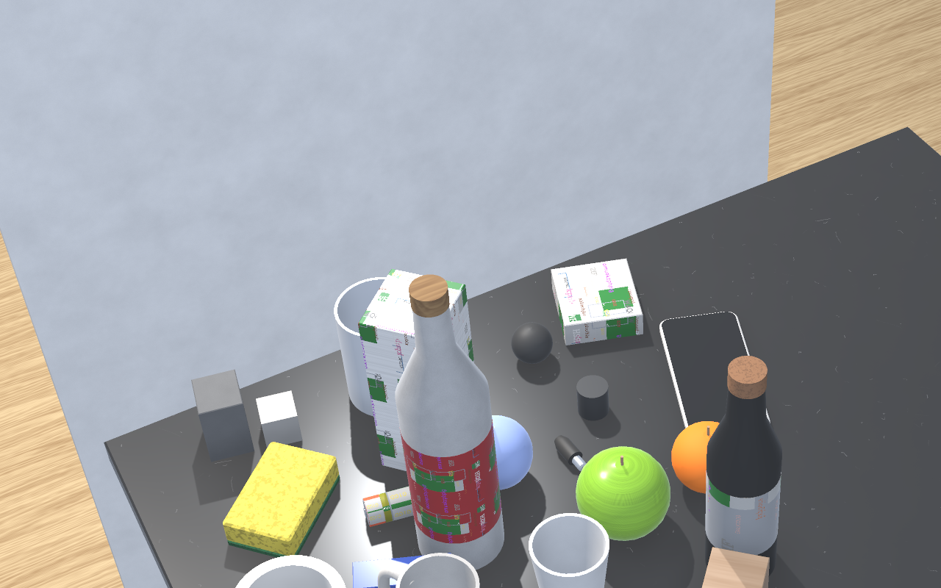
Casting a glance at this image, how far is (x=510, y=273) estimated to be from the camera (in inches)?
86.30

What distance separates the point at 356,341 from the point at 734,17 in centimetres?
74.3

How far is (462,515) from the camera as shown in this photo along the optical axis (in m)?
1.478

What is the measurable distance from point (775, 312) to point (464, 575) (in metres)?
0.488

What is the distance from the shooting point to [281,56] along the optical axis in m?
1.844

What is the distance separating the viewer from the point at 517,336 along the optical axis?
168.6 centimetres

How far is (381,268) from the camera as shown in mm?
2090

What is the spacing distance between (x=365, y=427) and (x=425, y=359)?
0.294 meters

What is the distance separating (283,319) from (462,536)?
2.084 feet

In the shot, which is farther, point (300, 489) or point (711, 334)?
point (711, 334)

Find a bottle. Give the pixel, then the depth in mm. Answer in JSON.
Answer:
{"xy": [448, 436], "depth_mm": 1411}

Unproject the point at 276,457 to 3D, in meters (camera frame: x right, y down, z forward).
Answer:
(-0.175, 0.148, 1.602)

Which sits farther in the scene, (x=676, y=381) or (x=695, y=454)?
(x=676, y=381)

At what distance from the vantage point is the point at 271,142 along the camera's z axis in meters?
1.905

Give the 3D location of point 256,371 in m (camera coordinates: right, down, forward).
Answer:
(-0.253, 0.092, 2.101)

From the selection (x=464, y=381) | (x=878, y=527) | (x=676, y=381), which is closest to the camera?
(x=464, y=381)

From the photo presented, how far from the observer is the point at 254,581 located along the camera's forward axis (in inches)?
58.27

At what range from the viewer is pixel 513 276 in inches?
86.55

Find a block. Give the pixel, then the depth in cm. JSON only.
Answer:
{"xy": [222, 415], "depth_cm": 161.0}
